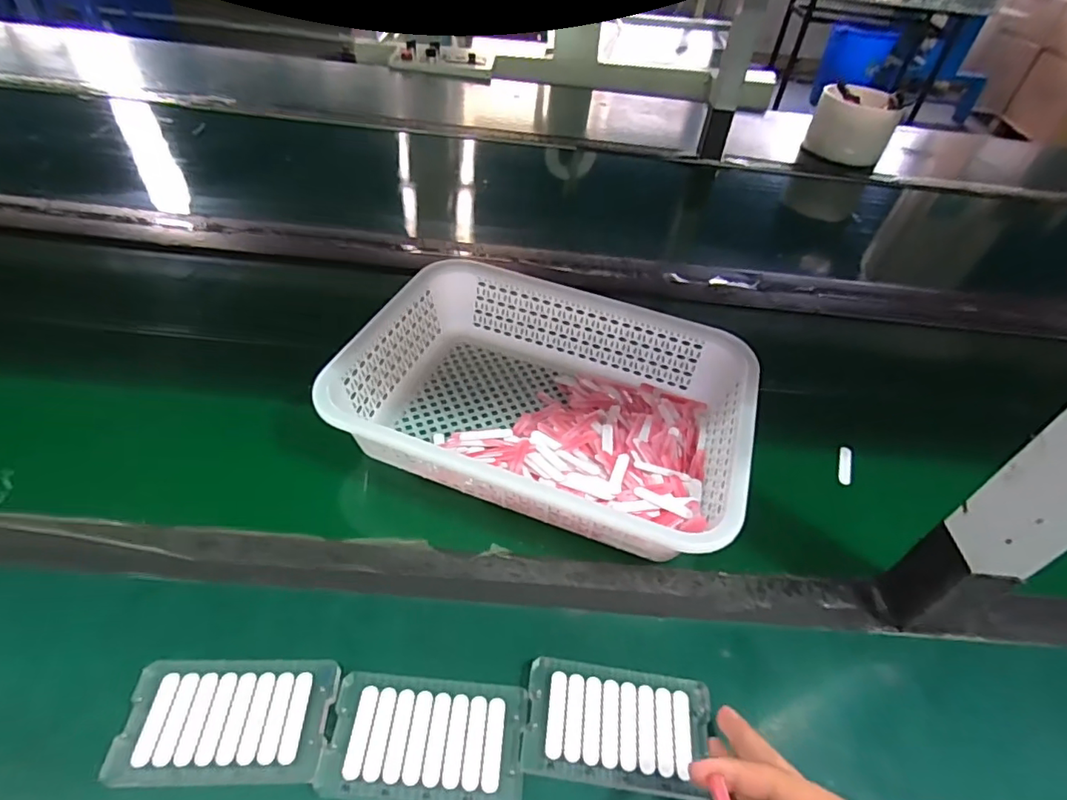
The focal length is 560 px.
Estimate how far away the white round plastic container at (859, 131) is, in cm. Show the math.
Edge pixels: (814, 109), (891, 138)
Physical size ≈ 17.2 cm
Size in pixels = √((891 - 814)² + (138 - 109)²) = 82 px
Distance from the camera = focal length · physical size / size in pixels = 560 · 17.2 / 82 = 117.5 cm
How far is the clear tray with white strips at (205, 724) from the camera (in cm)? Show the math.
Edge pixels: (112, 741), (324, 741)
Physical size ≈ 13.3 cm
Size in pixels = 324 - 112 = 212 px
Distance from the camera = focal length · physical size / size in pixels = 560 · 13.3 / 212 = 35.1 cm
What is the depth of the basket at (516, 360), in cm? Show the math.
Edge pixels: (317, 376), (748, 500)
Physical size ≈ 42.8 cm
Size in pixels = √((748 - 317)² + (500 - 376)²) = 448 px
Distance from the camera = focal length · physical size / size in pixels = 560 · 42.8 / 448 = 53.5 cm
